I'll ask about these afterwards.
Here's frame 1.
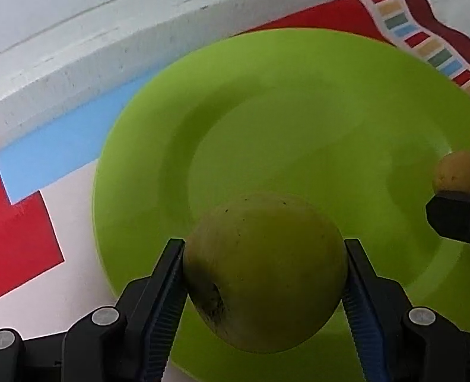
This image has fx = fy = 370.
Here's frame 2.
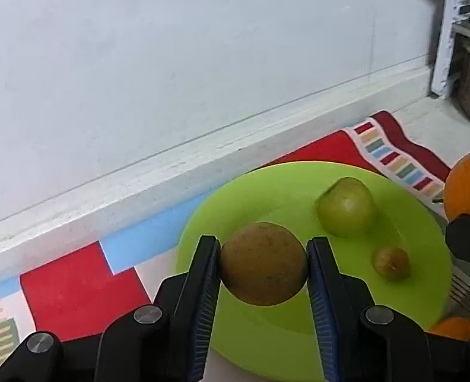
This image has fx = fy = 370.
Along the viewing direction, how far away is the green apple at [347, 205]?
roughly 0.281 m

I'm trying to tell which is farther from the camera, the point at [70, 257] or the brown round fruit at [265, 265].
the point at [70, 257]

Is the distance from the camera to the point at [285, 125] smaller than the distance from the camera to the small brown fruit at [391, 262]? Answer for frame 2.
no

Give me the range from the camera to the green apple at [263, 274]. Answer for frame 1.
roughly 0.087 m

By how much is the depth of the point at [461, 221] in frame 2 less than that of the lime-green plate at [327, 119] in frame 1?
0.082 m

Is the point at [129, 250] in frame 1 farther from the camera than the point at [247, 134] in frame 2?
no

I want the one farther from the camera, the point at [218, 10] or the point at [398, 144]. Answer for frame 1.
the point at [218, 10]

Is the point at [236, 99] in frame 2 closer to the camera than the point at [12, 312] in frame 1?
no

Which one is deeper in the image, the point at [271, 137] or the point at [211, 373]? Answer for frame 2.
the point at [271, 137]

